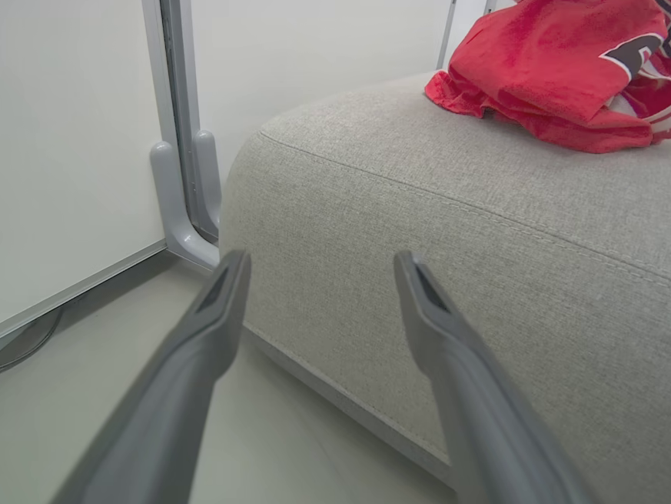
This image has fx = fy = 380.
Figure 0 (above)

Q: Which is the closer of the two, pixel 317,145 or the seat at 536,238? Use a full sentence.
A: Pixel 317,145 and the seat at 536,238 differ in depth, and the closer of them is the seat at 536,238.
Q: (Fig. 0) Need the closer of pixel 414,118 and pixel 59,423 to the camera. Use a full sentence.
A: Comparing pixel 414,118 with pixel 59,423, the nearer to the camera is pixel 414,118.
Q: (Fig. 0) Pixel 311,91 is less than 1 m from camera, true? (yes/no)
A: yes
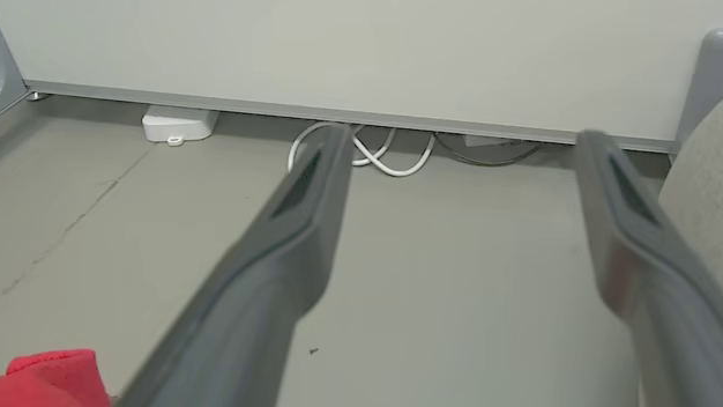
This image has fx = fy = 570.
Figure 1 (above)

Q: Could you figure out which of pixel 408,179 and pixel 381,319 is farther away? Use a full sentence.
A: Ranking pixel 408,179 and pixel 381,319 by depth, the farther comes out as pixel 408,179.
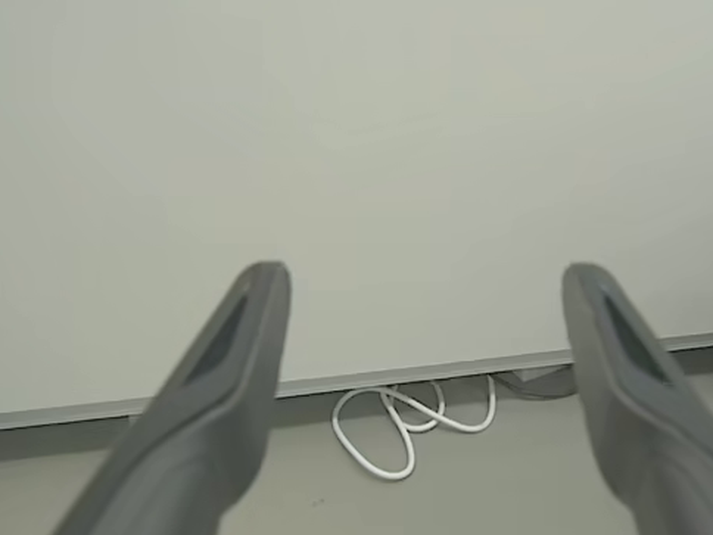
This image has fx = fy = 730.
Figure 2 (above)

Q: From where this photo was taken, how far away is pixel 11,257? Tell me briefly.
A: Pixel 11,257 sits 0.735 m from the camera.
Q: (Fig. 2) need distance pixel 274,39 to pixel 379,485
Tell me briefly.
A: As the crow flies, pixel 274,39 to pixel 379,485 is 0.476 m.
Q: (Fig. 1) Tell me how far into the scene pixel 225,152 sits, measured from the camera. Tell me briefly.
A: The distance between the lens and pixel 225,152 is 0.863 m.
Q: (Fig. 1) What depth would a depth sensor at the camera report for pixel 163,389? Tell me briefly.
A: From the lens, pixel 163,389 is about 0.070 m away.
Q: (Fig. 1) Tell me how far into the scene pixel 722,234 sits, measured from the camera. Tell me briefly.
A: Pixel 722,234 is at a depth of 0.286 m.
